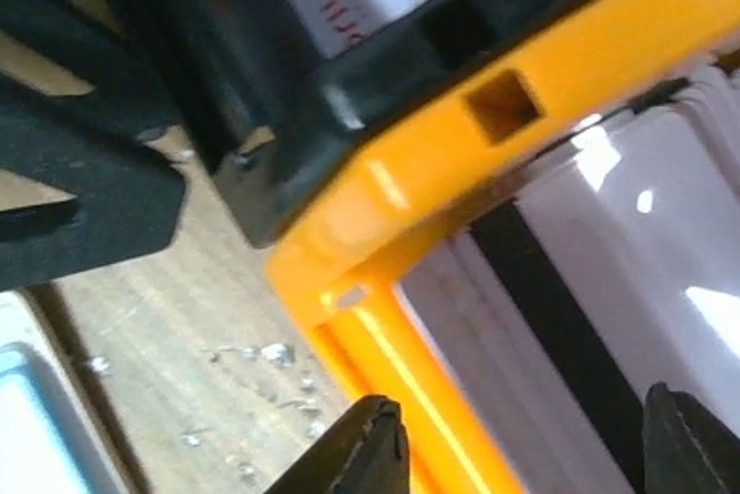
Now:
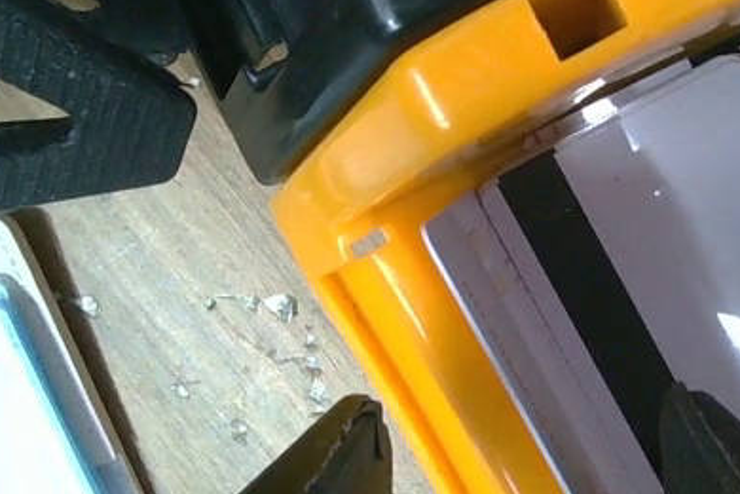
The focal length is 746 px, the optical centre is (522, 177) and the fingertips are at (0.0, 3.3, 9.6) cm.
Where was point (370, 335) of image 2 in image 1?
[359, 377]
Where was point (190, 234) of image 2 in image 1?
[191, 293]
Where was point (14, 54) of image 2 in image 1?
[27, 151]
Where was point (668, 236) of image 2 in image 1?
[622, 268]
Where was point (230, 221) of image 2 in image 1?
[227, 279]
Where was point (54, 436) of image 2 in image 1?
[74, 489]
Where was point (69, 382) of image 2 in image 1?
[86, 439]
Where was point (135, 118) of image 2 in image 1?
[135, 197]
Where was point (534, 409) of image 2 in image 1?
[504, 436]
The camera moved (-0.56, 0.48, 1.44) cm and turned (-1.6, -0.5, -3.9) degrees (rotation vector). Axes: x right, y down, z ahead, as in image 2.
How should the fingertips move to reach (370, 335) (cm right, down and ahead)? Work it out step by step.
In image 1: (359, 377)
Lens distortion: small
Corrected for the turn = (359, 377) rotated by (1.6, 0.5, 3.9) degrees = (354, 343)
Disparity in x = 354 - 370 = -16 px
Pixels from centre = 354 - 522 = -168 px
Depth = (focal length × move right - pixels from centre × move ahead) / disparity = (746 × (-0.56) - (-168) × 1.44) / (-16) = (-417.76 - (-241.92)) / (-16) = -175.84 / (-16) = 11.0 cm
Right of the camera = (x - centre x) × depth / focal length = (370 - 522) × 11.0 / 746 = -2.2 cm
Down from the camera = (y - centre y) × depth / focal length = (335 - 177) × 11.0 / 746 = 2.3 cm
From the fingertips = (right, down, depth) - fingertips = (-2.2, 2.3, 11.0) - (0.0, 3.3, 9.6) = (-2.2, -1.0, 1.4) cm
Between the fingers? no
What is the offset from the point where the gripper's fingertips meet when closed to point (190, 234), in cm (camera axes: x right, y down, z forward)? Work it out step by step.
In image 1: (191, 293)
Lens distortion: small, but the shift is too small to rely on once the turn is undone
Estimated depth ≈ 15.6 cm
Right of the camera = (x - centre x) × depth / focal length = (190 - 522) × 15.6 / 746 = -6.9 cm
Down from the camera = (y - centre y) × depth / focal length = (234 - 177) × 15.6 / 746 = 1.2 cm
From the fingertips = (right, down, depth) - fingertips = (-6.9, 1.2, 15.6) - (0.0, 3.3, 9.6) = (-6.9, -2.1, 6.0) cm
Between the fingers? no
